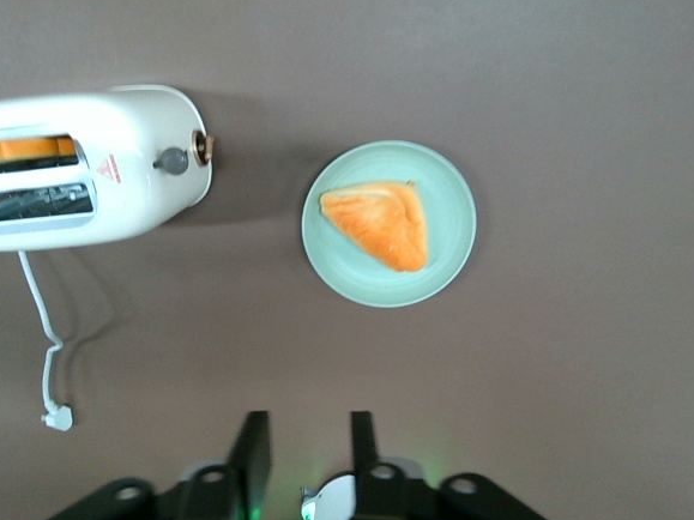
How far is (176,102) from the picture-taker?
18.69 inches

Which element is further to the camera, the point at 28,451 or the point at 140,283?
the point at 28,451

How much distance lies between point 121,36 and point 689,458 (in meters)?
0.909

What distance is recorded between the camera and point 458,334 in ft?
1.970

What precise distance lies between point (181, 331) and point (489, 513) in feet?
1.929

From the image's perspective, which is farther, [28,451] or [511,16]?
[28,451]

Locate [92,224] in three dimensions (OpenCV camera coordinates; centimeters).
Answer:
(-22.4, -3.1, 40.2)

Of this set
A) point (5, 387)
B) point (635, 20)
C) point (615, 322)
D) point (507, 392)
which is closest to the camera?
point (635, 20)

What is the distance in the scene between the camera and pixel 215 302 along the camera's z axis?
603mm

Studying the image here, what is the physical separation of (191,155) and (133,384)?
0.372 metres

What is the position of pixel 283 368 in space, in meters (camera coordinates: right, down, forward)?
(-0.087, 0.149, 0.633)

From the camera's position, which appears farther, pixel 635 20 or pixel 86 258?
pixel 86 258

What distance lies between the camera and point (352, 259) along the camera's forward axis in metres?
0.564

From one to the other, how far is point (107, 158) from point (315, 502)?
22.43 inches

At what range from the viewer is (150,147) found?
392 mm

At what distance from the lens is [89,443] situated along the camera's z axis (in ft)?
2.293

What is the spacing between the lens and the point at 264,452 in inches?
5.51

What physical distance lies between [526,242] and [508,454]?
323mm

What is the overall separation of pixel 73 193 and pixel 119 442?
0.459m

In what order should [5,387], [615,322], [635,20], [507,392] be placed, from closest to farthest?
[635,20] < [615,322] < [507,392] < [5,387]

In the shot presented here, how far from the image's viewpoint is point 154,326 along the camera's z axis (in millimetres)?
620

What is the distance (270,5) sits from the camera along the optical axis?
0.478 meters

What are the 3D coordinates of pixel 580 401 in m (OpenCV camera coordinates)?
(0.319, 0.194, 0.627)
